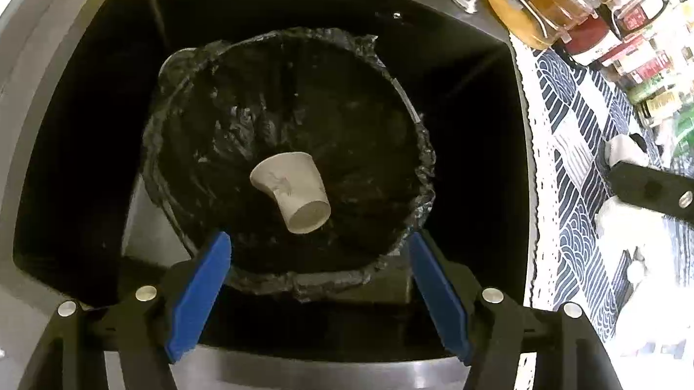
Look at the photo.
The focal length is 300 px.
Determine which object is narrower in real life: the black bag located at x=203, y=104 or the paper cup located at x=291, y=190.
The paper cup

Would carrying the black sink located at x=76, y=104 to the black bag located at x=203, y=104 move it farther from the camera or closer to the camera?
Farther

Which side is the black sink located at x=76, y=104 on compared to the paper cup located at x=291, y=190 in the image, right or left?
Left

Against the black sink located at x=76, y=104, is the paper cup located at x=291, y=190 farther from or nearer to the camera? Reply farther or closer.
Farther

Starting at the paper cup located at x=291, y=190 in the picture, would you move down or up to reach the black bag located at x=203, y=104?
Up

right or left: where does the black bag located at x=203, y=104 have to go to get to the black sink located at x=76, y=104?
Left

